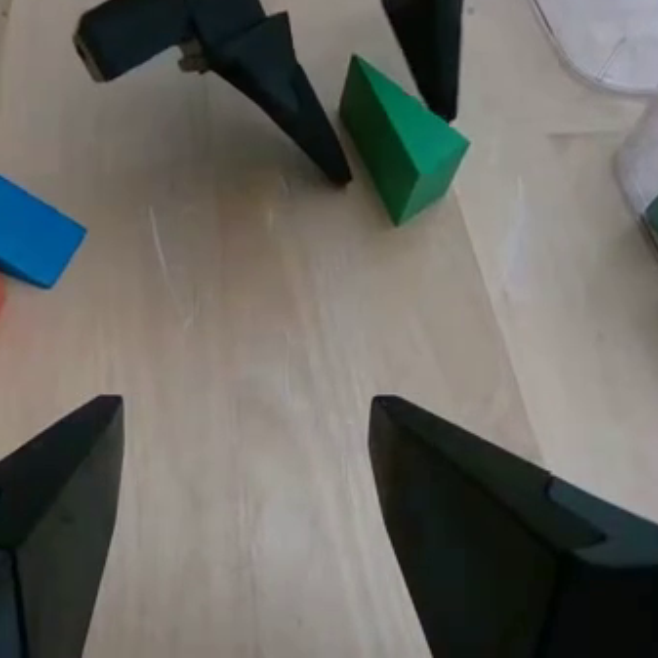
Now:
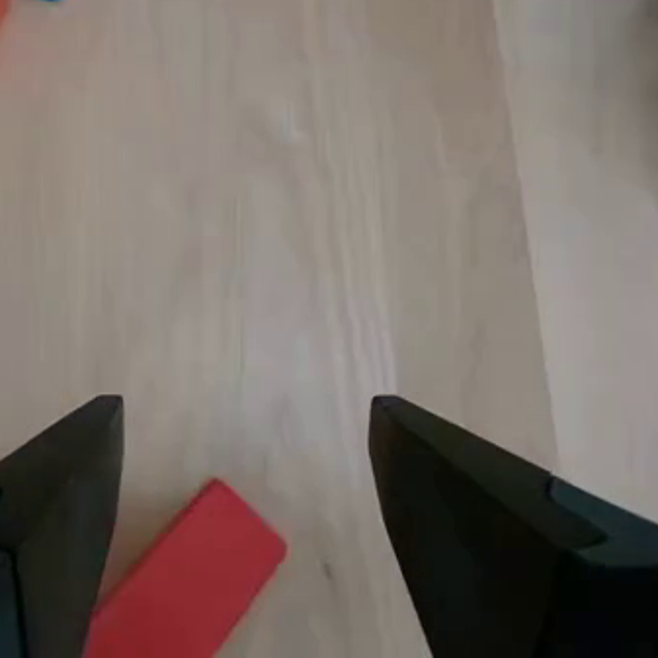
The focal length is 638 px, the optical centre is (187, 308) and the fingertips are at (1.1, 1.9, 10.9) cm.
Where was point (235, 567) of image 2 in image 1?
out of view
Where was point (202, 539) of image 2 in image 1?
out of view
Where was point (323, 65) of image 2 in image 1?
[316, 329]
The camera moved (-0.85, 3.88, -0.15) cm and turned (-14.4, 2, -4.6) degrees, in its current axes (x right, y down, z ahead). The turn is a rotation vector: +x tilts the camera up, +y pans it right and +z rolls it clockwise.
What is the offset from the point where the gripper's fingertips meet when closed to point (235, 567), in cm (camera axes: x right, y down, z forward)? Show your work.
In image 1: out of view, so can't triangulate
Estimated depth ≈ 16.5 cm
Right of the camera = (x - centre x) * depth / focal length = (235 - 187) * 16.5 / 638 = 1.2 cm
Down from the camera = (y - centre y) * depth / focal length = (567 - 308) * 16.5 / 638 = 6.7 cm
From the fingertips = (right, down, depth) - fingertips = (1.2, 6.7, 16.5) - (1.1, 1.9, 10.9) = (0.1, 4.8, 5.6) cm
Between the fingers? no
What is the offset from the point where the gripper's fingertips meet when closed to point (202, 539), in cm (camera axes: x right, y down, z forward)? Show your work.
In image 1: out of view, so can't triangulate
Estimated depth ≈ 16.5 cm
Right of the camera = (x - centre x) * depth / focal length = (202 - 187) * 16.5 / 638 = 0.4 cm
Down from the camera = (y - centre y) * depth / focal length = (539 - 308) * 16.5 / 638 = 6.0 cm
From the fingertips = (right, down, depth) - fingertips = (0.4, 6.0, 16.5) - (1.1, 1.9, 10.9) = (-0.7, 4.1, 5.6) cm
Between the fingers? no
